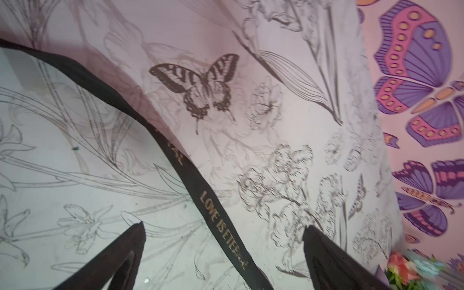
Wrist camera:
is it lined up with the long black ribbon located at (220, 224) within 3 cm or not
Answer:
No.
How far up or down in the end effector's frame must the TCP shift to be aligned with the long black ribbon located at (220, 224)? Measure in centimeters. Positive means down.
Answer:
7.3
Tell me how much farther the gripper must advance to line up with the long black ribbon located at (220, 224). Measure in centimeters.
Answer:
6.4
